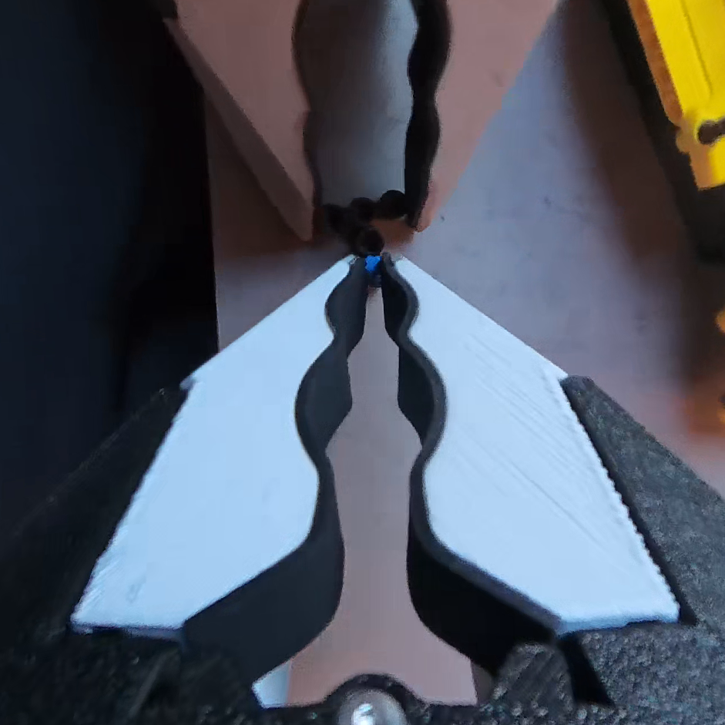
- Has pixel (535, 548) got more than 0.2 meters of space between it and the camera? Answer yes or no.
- no
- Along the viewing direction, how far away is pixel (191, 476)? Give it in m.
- 0.081 meters
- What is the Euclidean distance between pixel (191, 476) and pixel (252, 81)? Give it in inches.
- 3.0 inches
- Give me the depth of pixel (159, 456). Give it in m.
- 0.084 meters
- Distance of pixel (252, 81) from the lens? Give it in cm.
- 11.4 centimeters
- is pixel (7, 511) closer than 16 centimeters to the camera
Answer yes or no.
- no
